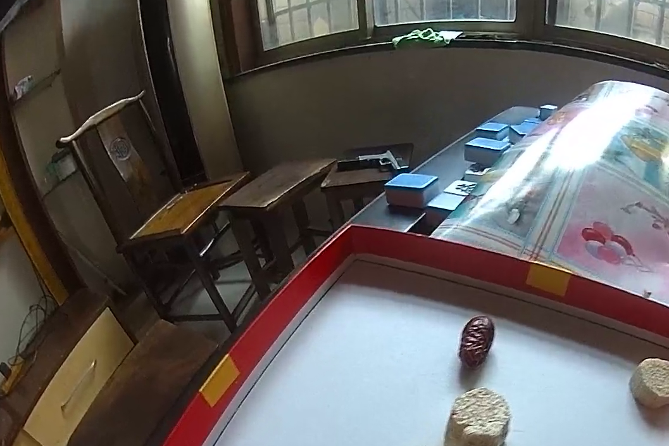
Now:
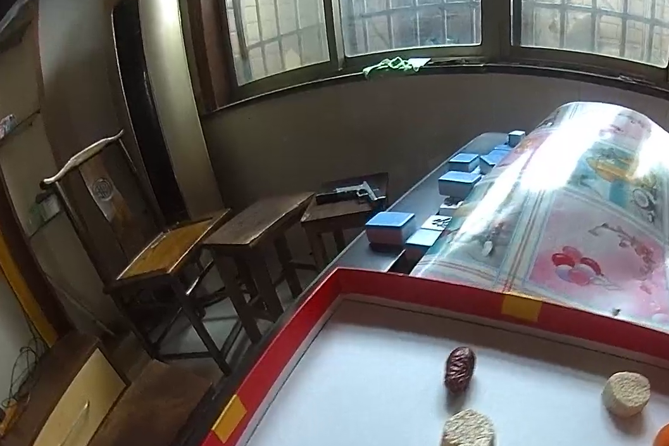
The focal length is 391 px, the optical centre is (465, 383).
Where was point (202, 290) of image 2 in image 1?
[217, 252]
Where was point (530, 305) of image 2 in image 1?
[558, 278]
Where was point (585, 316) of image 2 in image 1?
[616, 294]
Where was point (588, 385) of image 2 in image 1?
[616, 369]
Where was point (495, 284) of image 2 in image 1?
[521, 253]
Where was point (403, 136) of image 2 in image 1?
[430, 107]
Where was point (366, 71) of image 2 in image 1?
[396, 41]
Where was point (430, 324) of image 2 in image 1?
[447, 291]
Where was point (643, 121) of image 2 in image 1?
out of view
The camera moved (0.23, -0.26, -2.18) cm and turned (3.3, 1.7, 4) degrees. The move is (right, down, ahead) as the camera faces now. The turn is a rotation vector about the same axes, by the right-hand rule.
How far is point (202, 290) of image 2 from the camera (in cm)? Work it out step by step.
Match in image 1: (217, 252)
Lens distortion: too large to triangulate
Estimated depth: about 148.3 cm
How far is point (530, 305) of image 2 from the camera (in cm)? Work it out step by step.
Match in image 1: (558, 278)
Lens distortion: small
Without the rotation = (558, 278) rotated by (-3.3, -1.7, -4) degrees = (538, 297)
Parallax in x = 538 - 530 = 8 px, too small to triangulate
Estimated depth: about 24.4 cm
